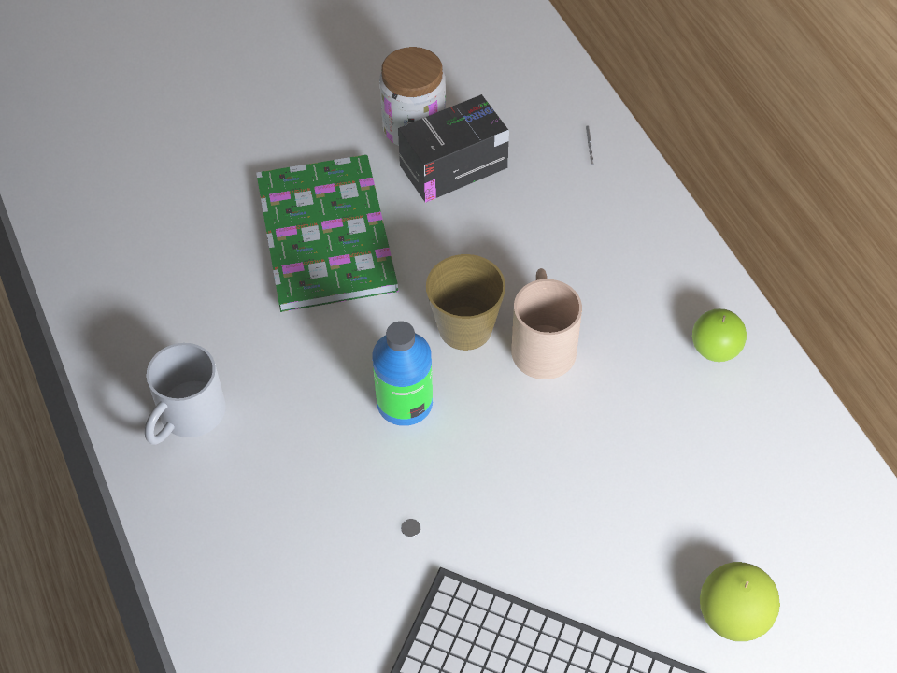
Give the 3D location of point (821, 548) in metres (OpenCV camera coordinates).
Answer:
(0.393, 0.223, 1.467)

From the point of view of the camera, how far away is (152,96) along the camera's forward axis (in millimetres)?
1837

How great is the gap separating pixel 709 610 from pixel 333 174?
0.72 meters

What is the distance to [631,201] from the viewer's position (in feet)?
5.68

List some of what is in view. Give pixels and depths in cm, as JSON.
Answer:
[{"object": "cup", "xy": [465, 297], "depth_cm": 162.9}, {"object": "bottle", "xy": [403, 375], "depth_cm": 147.2}]

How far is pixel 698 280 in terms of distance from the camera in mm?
1663

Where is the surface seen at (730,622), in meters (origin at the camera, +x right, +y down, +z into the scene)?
(0.276, 0.280, 1.363)

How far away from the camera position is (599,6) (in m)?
2.42

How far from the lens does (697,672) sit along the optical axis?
4.521ft

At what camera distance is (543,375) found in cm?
158.0

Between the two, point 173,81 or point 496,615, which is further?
point 173,81

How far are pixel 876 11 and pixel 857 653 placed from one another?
77.4cm

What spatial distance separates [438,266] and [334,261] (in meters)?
0.15

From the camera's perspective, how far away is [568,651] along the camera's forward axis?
1388 mm

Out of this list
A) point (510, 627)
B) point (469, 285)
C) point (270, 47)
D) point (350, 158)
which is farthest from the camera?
point (270, 47)

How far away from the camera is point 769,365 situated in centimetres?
159.6

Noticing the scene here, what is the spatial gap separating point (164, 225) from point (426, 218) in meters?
0.32

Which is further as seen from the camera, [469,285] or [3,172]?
[3,172]
